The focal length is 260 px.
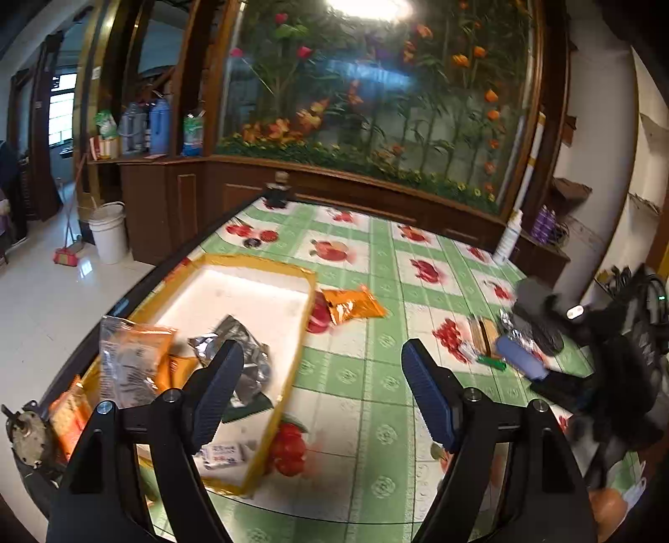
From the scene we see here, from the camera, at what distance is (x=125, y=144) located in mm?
1096

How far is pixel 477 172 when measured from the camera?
1229mm

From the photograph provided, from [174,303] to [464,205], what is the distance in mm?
1473

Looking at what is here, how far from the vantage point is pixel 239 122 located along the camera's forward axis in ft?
4.024

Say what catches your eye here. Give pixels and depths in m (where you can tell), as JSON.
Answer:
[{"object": "silver packet", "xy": [246, 345]}, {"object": "yellow-rimmed white tray", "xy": [310, 292], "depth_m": 0.329}, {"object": "orange cracker pack", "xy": [69, 411]}, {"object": "tiled floor", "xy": [42, 301]}, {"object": "orange packet", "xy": [353, 307], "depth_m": 0.354}]

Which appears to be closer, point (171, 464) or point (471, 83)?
point (171, 464)

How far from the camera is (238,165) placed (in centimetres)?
126.9

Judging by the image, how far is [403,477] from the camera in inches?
6.94

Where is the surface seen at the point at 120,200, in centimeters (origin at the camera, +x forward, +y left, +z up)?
(146.7, 153.5, 56.0)

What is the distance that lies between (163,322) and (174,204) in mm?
1312

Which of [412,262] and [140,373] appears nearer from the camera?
[140,373]

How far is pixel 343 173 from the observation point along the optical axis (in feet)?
4.156

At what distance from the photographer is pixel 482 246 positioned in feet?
4.474

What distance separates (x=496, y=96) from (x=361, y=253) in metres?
1.375

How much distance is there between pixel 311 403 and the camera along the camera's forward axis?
0.238 m

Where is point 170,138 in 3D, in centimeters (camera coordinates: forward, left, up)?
(119.6, 91.0, 81.8)

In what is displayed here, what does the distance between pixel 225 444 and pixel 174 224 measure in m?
1.514

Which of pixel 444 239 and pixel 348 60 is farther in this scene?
pixel 348 60
